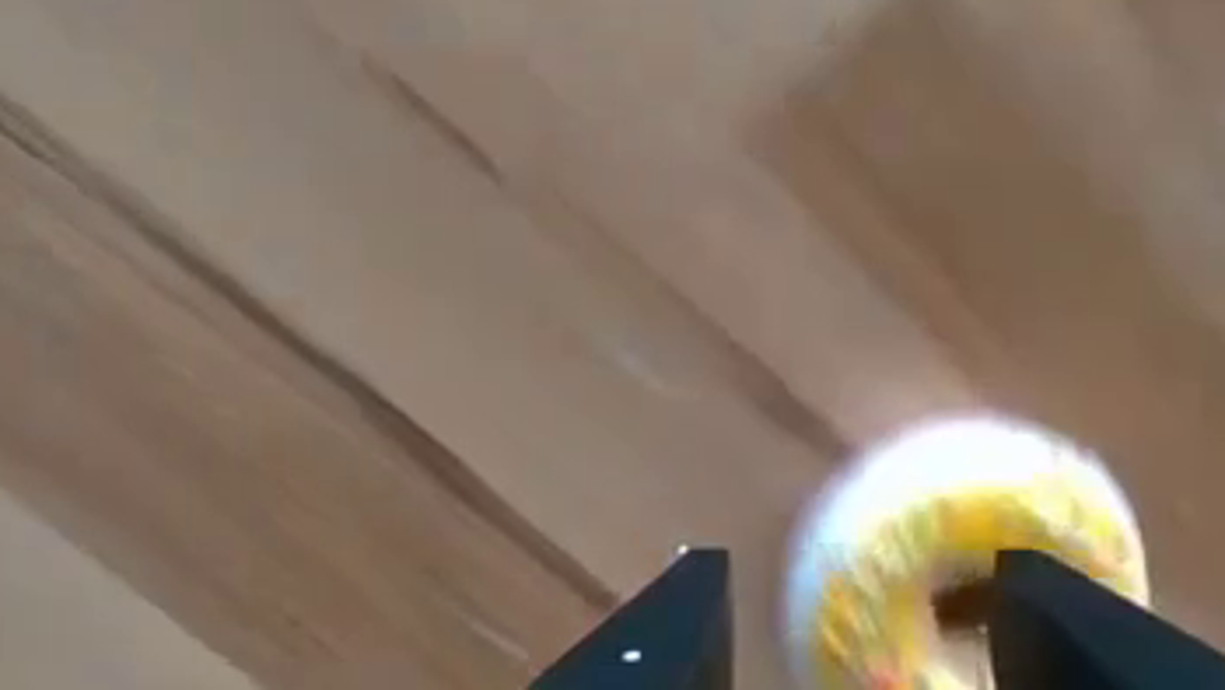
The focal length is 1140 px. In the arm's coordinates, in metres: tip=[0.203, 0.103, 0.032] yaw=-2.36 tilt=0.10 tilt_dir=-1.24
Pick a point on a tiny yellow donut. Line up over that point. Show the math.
Tiny yellow donut: pixel (974, 485)
Spot straight below the gripper: (836, 447)
Error right in the picture ~ 0.016 m
Error up in the picture ~ 0.000 m
Picture right, in the arm's axes = (cos(yaw), sin(yaw)) = (cos(-2.36), sin(-2.36)) = (-0.710, -0.704)
Picture up, in the arm's axes = (-sin(yaw), cos(yaw)) = (0.704, -0.710)
Move = error right * picture right + error up * picture up = 0.016 * (-0.710, -0.704) + 0.000 * (0.704, -0.710) = (-0.011, -0.011) m
Target = tip + move = (0.203, 0.103) + (-0.011, -0.011) = (0.192, 0.092) m
Distance to move = sqrt((-0.011)**2 + (-0.011)**2) = 0.016 m
Lined up before the move (within 0.02 m)? 0.016 < 0.02, so yes
